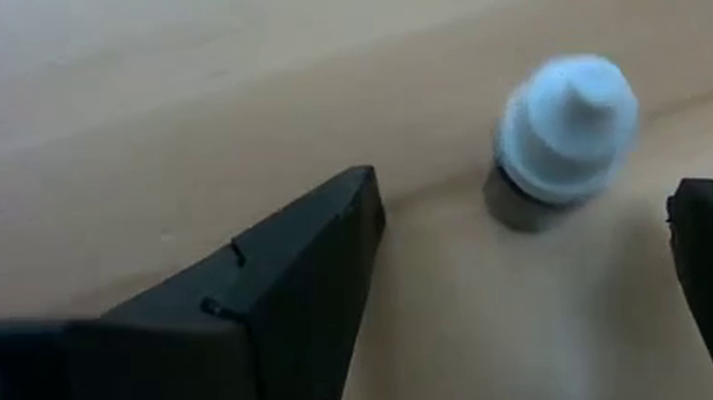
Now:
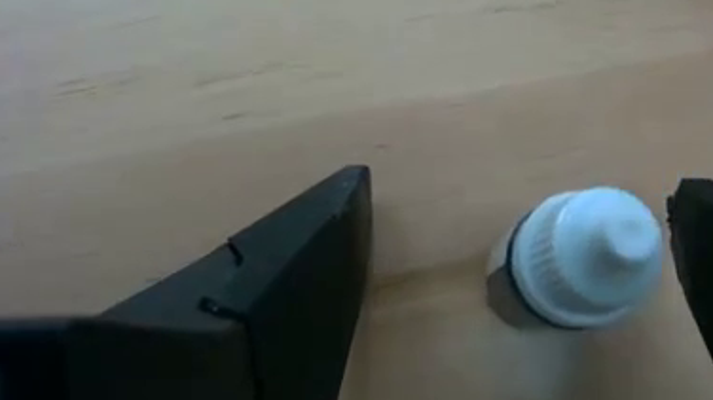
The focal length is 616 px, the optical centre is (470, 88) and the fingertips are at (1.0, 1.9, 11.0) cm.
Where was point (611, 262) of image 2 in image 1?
[585, 111]
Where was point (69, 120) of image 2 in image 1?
[60, 93]
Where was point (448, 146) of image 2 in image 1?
[434, 74]
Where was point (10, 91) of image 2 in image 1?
[0, 73]
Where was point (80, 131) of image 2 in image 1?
[73, 102]
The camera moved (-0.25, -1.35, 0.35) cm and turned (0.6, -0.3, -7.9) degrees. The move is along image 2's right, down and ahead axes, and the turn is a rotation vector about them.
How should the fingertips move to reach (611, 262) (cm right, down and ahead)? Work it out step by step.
In image 1: (585, 111)
Lens distortion: small
Corrected for the turn = (585, 111) rotated by (-0.6, 0.3, 7.9) degrees = (584, 133)
Shift in y = 133 − 262 = -129 px
Pixels from centre = 133 − 88 = 45 px
Depth = (focal length × move down − pixels from centre × move ahead) / shift = (616 × (-1.35) − 45 × 0.35) / (-129) = (-831.6 − 15.75) / (-129) = -847.35 / (-129) = 6.6 cm
Right of the camera = (x − centre x) × depth / focal length = (611 − 470) × 6.6 / 616 = 1.5 cm
Down from the camera = (y − centre y) × depth / focal length = (262 − 88) × 6.6 / 616 = 1.9 cm
Offset = (right, down, depth) − fingertips = (1.5, 1.9, 6.6) − (1.0, 1.9, 11.0) = (0.5, 0.0, -4.4) cm
Between the fingers? maybe
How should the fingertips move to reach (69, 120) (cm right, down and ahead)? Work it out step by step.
In image 1: (60, 93)
Lens distortion: small
Corrected for the turn = (60, 93) rotated by (-0.6, 0.3, 7.9) degrees = (68, 43)
Shift in y = 43 − 120 = -77 px
Pixels from centre = 43 − 88 = -45 px
Depth = (focal length × move down − pixels from centre × move ahead) / shift = (616 × (-1.35) − (-45) × 0.35) / (-77) = (-831.6 − (-15.75)) / (-77) = -815.85 / (-77) = 10.6 cm
Right of the camera = (x − centre x) × depth / focal length = (69 − 470) × 10.6 / 616 = -6.9 cm
Down from the camera = (y − centre y) × depth / focal length = (120 − 88) × 10.6 / 616 = 0.6 cm
Offset = (right, down, depth) − fingertips = (-6.9, 0.6, 10.6) − (1.0, 1.9, 11.0) = (-7.9, -1.3, -0.4) cm
Between the fingers? no
